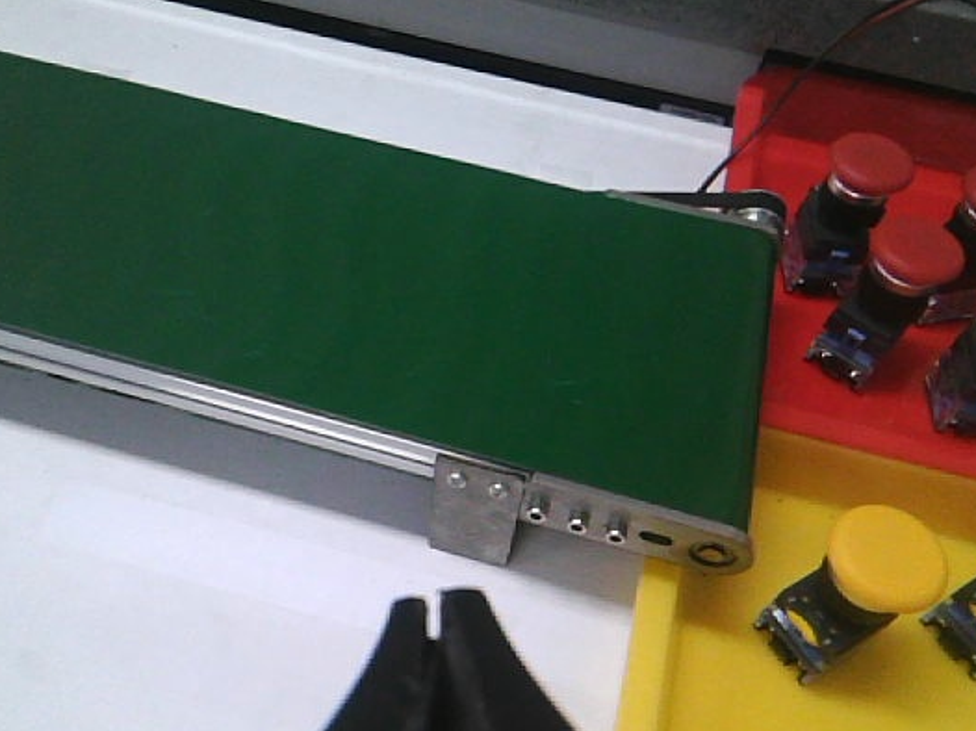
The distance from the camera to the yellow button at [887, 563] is 0.30 meters.
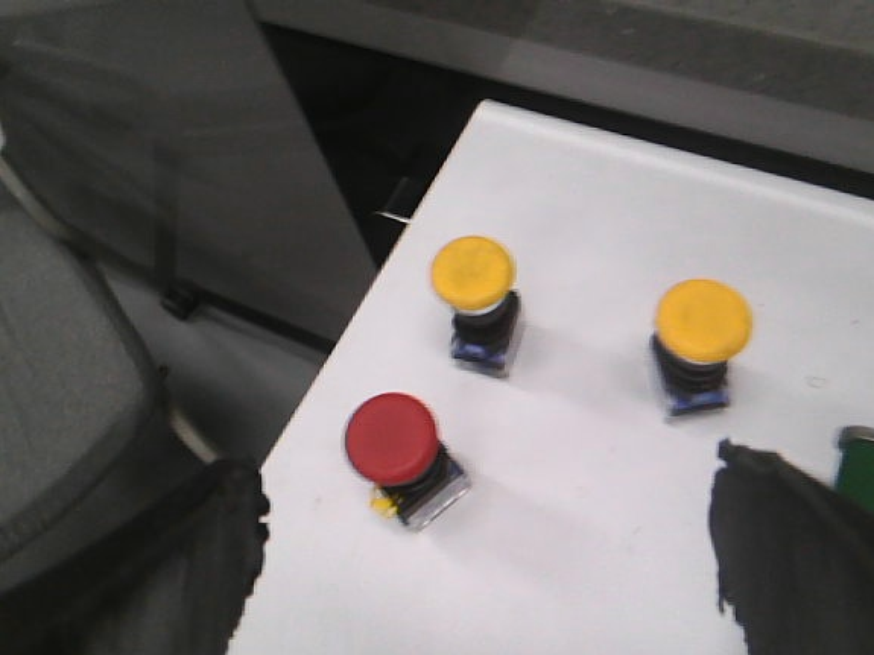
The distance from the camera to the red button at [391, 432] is 0.29 meters.
